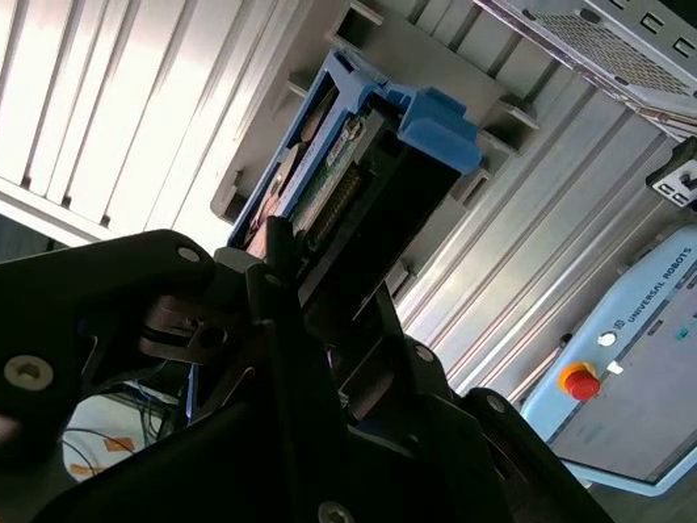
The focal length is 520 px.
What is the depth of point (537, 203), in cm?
47.3
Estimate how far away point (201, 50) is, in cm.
42.2
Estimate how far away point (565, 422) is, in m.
0.553
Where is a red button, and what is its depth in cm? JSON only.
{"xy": [582, 384], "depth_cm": 50.3}
